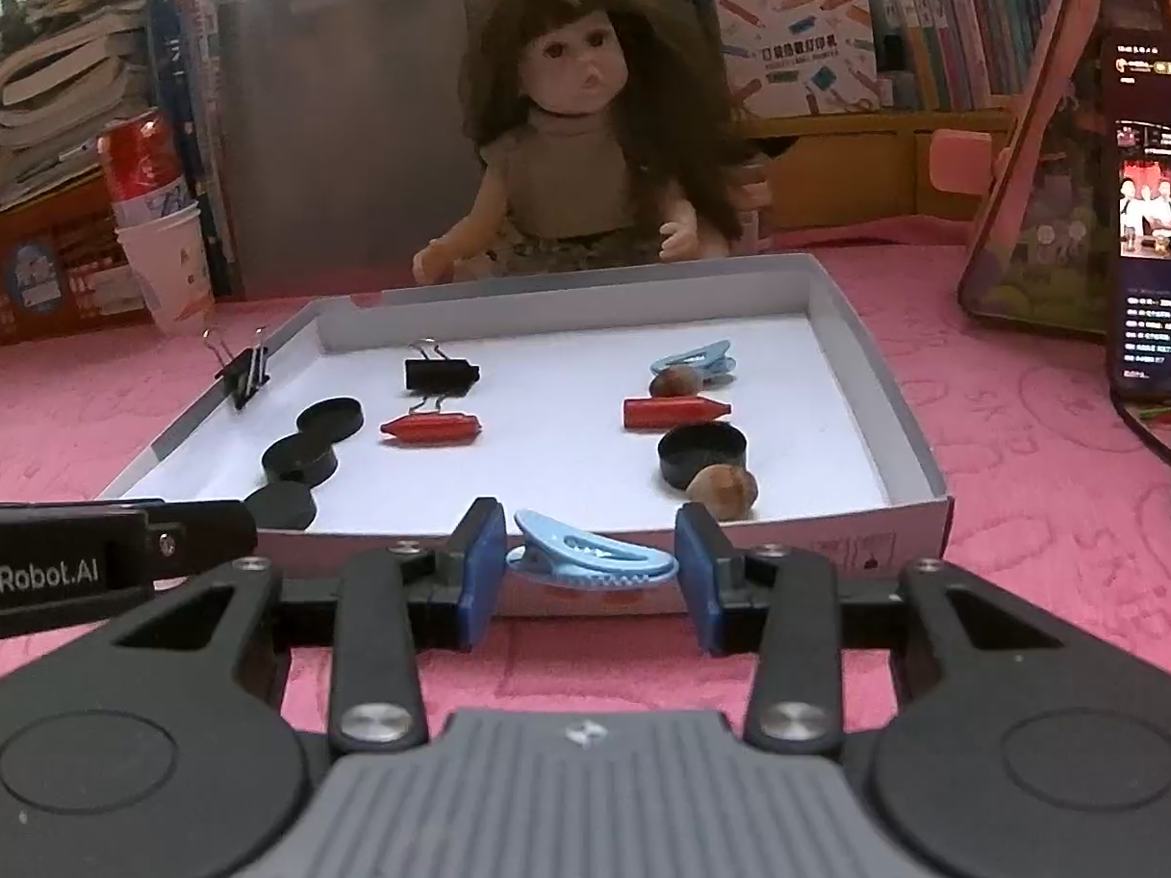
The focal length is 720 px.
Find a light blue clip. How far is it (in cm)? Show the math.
Position in the image: (561, 554)
Edge pixels: (526, 543), (658, 584)
Apparent size = √((658 - 526)² + (584 - 543)²) = 138 px
Actual size ≈ 2.4 cm
Distance = focal length × actual size / apparent size = 720 × 2.4 / 138 = 12.5 cm
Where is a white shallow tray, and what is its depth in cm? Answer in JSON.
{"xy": [839, 458], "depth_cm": 26.4}
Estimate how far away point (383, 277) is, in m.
0.54
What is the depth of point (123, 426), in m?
0.37
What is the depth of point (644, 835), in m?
0.04
